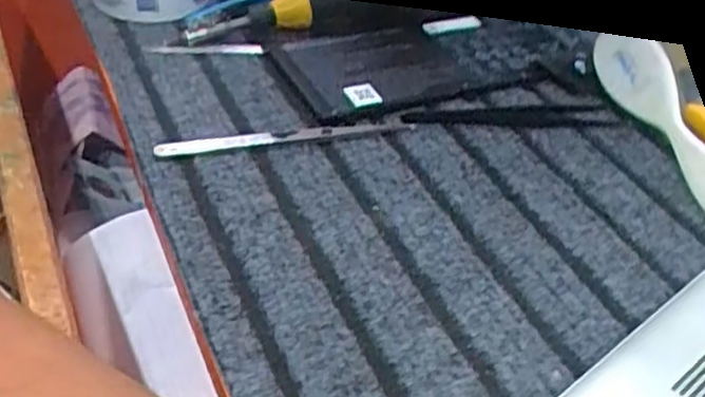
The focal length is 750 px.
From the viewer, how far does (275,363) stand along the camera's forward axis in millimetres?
279

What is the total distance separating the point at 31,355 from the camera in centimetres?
19.8

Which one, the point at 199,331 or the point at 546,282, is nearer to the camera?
the point at 199,331

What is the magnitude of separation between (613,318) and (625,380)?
0.049 meters

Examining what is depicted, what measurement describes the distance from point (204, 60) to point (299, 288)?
0.186 m

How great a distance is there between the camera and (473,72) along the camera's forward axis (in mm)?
438

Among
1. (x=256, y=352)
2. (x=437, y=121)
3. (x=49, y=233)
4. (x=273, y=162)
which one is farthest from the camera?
(x=437, y=121)

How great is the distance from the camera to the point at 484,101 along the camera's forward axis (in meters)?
0.427

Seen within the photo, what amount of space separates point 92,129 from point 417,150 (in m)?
0.318

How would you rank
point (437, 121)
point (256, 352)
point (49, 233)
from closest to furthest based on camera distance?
point (256, 352), point (49, 233), point (437, 121)

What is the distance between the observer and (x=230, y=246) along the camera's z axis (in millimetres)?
322

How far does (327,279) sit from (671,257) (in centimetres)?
16.0

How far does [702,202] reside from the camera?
0.367 metres

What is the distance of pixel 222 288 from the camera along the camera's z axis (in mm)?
305

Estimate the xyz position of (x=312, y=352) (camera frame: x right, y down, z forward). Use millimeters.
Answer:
(-15, 58, 284)

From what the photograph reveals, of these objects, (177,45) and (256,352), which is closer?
(256,352)

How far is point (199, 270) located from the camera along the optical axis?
30.9cm

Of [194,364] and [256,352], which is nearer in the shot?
[256,352]

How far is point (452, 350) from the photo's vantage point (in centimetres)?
29.0

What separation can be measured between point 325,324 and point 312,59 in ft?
0.624

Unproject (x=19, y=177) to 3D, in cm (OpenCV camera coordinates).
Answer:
(-15.4, -1.0, 34.6)

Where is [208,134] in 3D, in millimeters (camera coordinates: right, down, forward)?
(-73, -32, 380)

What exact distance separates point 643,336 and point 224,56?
279 millimetres
